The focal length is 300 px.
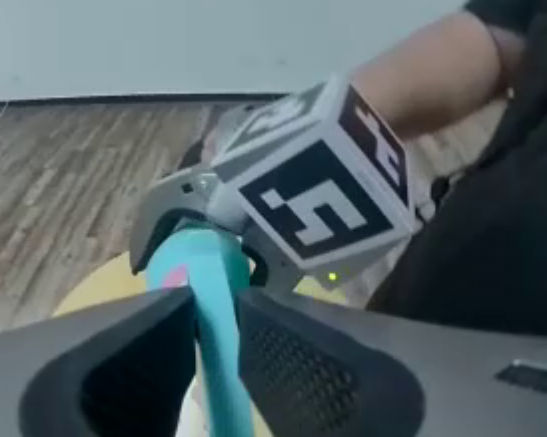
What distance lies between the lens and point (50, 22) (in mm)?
1792

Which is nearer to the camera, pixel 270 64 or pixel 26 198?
pixel 26 198

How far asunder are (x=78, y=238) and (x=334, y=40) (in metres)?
2.330

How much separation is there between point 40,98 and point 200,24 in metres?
2.020

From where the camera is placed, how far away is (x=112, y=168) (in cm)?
195.7

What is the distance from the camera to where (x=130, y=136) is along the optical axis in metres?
2.208

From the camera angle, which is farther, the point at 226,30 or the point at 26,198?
the point at 226,30

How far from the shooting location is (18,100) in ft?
7.926

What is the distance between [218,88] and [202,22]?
616 mm

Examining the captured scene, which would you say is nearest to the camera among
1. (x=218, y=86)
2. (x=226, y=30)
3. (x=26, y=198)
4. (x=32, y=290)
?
(x=32, y=290)

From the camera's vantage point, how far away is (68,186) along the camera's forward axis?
181.4cm

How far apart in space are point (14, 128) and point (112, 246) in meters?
2.025

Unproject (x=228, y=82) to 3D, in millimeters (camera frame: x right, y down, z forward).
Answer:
(-369, -1166, 2387)

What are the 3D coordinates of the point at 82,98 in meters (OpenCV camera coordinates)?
(-1.916, -1.135, 2.453)

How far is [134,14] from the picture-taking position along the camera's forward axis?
6.043 feet

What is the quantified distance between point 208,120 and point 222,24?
802mm

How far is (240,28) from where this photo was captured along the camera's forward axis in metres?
2.009

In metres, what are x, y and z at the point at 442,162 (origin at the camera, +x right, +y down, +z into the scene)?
(1.186, -0.335, 2.013)

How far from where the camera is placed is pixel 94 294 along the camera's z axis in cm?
57.4

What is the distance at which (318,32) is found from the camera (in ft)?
6.757

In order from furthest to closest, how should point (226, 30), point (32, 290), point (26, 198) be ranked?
point (226, 30) > point (26, 198) > point (32, 290)

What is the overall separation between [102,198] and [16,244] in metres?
0.626
